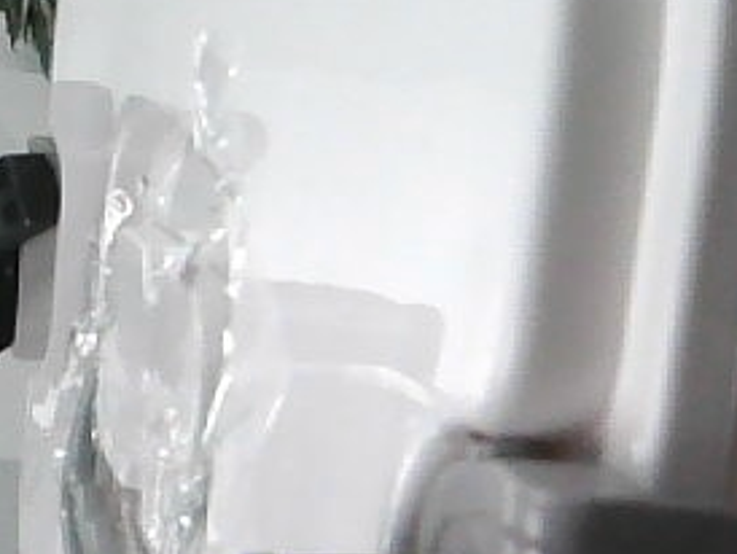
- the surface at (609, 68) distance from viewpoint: 4 in
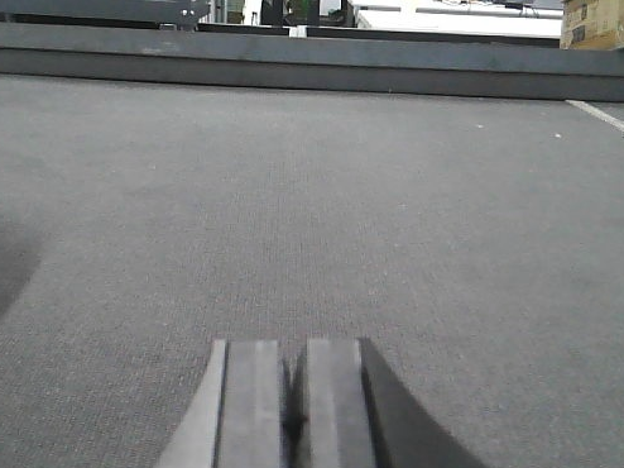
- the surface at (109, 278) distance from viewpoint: 17 in
